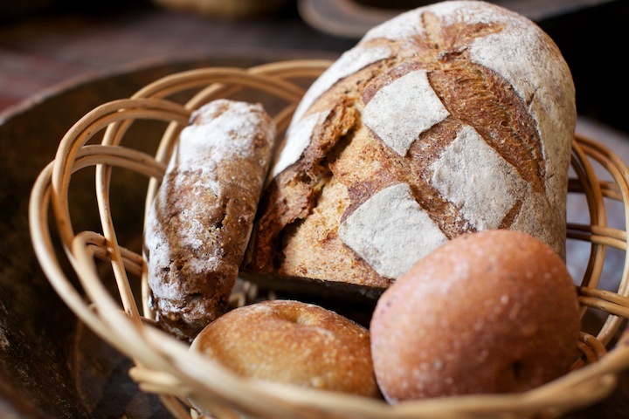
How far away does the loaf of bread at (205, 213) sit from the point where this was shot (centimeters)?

About 41.7 centimeters from the camera.

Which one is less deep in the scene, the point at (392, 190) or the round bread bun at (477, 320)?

The round bread bun at (477, 320) sits closer.

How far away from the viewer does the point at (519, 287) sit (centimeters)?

That's 33.5 centimeters.

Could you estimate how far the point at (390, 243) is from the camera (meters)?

Roughly 0.396 meters.

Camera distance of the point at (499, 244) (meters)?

About 0.348 meters from the camera.

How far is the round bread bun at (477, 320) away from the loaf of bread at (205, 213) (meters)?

Around 0.163 meters, point to point.

